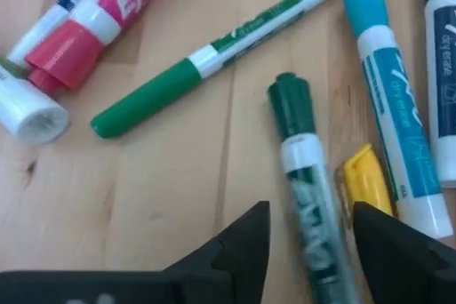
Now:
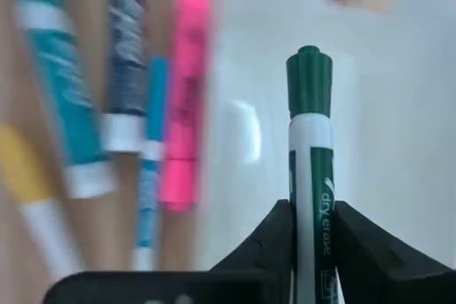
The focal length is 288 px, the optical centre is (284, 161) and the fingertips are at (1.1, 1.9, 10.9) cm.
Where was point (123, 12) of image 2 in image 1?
out of view
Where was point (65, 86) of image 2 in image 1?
[412, 105]
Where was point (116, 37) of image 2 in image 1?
out of view
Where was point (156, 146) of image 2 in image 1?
out of view
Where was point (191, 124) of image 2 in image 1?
out of view
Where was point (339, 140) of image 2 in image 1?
out of view
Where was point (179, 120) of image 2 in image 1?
out of view
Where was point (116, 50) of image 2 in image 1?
out of view
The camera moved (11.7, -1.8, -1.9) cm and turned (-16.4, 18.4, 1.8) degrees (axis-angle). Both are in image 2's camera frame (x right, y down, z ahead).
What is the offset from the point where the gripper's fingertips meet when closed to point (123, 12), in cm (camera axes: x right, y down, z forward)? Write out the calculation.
In image 1: out of view, so can't triangulate
Depth by eye ≈ 15.3 cm
Right of the camera = (x − centre x) × depth / focal length = (123 − 284) × 15.3 / 288 = -8.6 cm
Down from the camera = (y − centre y) × depth / focal length = (12 − 161) × 15.3 / 288 = -7.9 cm
From the fingertips = (right, down, depth) − fingertips = (-8.6, -7.9, 15.3) − (1.1, 1.9, 10.9) = (-9.7, -9.8, 4.4) cm
Between the fingers? no
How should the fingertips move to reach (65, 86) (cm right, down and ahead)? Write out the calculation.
In image 1: (412, 105)
Lens distortion: small
With the camera's turn undone = (412, 105) rotated by (16.4, -18.4, -1.8) degrees = (316, 18)
Disparity in x = 316 − 65 = 251 px
Pixels from centre = 316 − 284 = 32 px
Depth = (focal length × move right − pixels from centre × move ahead) / disparity = (288 × 11.7 − 32 × (-1.9)) / 251 = (3369.6 − (-60.8)) / 251 = 3430.4 / 251 = 13.7 cm
Right of the camera ≈ -10.6 cm
Down from the camera ≈ -3.6 cm
From the fingertips = (right, down, depth) − fingertips = (-10.6, -3.6, 13.7) − (1.1, 1.9, 10.9) = (-11.7, -5.5, 2.8) cm
Between the fingers? no
